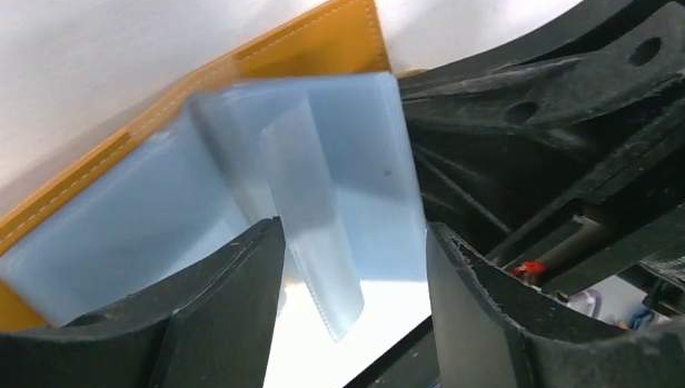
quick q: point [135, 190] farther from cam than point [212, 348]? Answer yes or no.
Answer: Yes
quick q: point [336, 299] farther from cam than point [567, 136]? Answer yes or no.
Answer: Yes
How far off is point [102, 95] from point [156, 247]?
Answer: 46 mm
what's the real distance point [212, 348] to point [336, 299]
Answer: 84 mm
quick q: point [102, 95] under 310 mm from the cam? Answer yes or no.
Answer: Yes
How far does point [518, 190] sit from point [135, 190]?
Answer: 115 mm
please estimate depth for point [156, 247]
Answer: 146 mm
